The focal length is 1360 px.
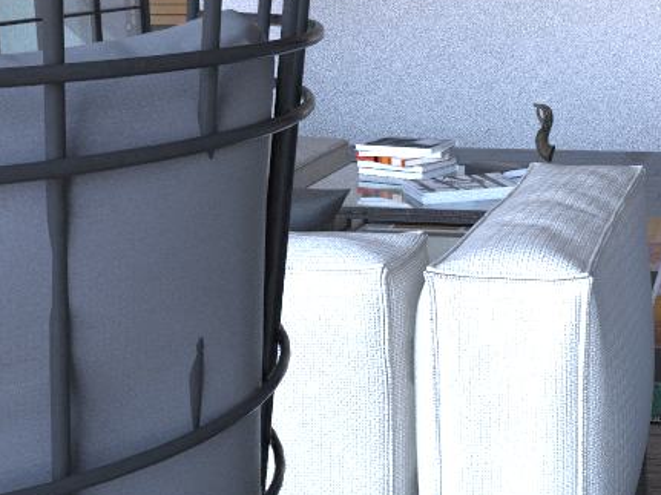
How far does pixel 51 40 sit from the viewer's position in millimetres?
821

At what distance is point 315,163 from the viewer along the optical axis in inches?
202

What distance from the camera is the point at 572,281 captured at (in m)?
2.04

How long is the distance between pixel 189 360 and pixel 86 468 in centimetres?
10

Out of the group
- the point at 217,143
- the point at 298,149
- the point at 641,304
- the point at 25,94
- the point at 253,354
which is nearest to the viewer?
the point at 25,94

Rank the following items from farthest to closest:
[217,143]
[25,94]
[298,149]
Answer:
[298,149] → [217,143] → [25,94]

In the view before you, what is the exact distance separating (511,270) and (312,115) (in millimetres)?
5619

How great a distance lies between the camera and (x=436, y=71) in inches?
290

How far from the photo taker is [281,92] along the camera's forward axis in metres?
1.03

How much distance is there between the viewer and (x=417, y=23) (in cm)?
733

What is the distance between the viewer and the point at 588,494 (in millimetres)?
2127

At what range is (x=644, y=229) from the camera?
9.28ft

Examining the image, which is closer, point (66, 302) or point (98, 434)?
point (66, 302)

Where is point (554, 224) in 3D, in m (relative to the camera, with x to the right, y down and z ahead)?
(0.39, -0.04, 2.35)

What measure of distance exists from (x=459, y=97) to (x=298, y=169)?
259cm

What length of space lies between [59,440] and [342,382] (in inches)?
51.5

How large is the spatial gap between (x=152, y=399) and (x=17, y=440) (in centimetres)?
10

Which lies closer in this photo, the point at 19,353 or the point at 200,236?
the point at 19,353

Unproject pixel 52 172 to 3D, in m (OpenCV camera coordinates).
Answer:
(-0.16, -0.04, 0.84)

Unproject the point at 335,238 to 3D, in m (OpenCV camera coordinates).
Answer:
(0.01, -0.02, 2.29)

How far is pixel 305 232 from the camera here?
7.82ft

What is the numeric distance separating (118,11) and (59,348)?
576 cm

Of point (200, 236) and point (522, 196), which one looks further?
point (522, 196)
